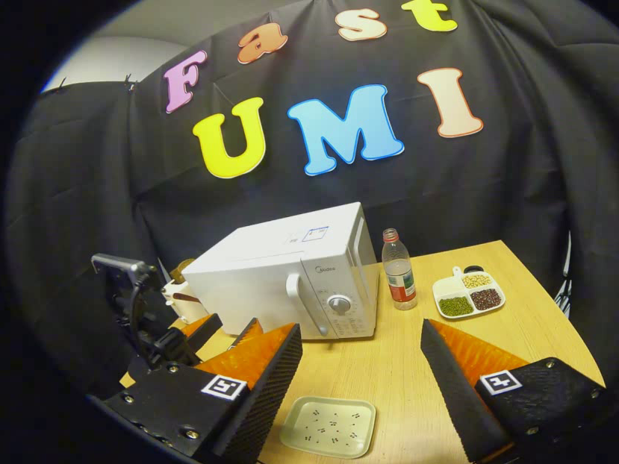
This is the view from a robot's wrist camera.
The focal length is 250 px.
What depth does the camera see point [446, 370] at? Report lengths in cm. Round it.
8 centimetres
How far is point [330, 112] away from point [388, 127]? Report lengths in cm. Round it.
20 centimetres
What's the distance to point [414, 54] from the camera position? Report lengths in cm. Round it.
55 centimetres
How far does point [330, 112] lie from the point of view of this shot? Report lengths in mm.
707 millimetres
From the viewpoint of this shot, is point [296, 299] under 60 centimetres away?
yes
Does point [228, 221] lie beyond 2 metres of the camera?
no
